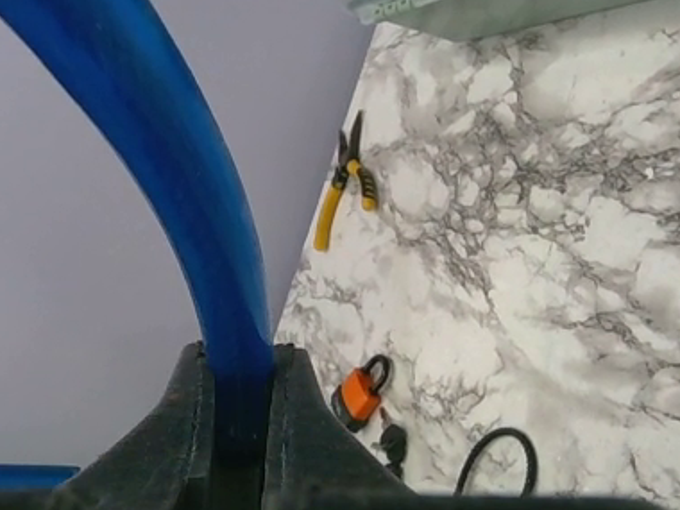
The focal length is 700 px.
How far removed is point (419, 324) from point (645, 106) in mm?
248

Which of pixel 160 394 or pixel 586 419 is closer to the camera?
pixel 586 419

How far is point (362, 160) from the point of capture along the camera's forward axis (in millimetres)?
774

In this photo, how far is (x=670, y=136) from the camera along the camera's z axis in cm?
42.4

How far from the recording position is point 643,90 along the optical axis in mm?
451

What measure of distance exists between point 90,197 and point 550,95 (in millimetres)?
521

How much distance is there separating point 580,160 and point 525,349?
13.3cm

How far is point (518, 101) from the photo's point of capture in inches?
22.01

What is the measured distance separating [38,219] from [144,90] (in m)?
0.770

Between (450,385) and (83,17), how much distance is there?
0.501 metres

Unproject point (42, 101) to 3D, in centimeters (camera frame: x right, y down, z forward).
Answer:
(-32.9, -17.0, 75.3)

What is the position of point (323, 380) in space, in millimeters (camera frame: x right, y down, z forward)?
(-19, 130, 729)

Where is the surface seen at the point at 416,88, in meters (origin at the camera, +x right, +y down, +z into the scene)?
(0.074, -0.165, 0.706)

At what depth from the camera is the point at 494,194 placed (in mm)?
557

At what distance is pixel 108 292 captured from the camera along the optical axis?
0.829 meters

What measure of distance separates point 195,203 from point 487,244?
18.65 inches

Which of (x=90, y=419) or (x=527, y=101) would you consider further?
(x=90, y=419)

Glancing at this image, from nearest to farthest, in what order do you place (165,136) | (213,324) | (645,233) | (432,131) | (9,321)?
(165,136), (213,324), (645,233), (432,131), (9,321)

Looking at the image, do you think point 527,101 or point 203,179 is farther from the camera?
point 527,101

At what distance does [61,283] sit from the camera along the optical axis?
0.805 m

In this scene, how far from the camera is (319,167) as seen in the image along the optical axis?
901mm

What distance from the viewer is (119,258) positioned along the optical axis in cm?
82.5

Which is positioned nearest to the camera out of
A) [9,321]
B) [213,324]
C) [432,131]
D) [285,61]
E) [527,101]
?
[213,324]
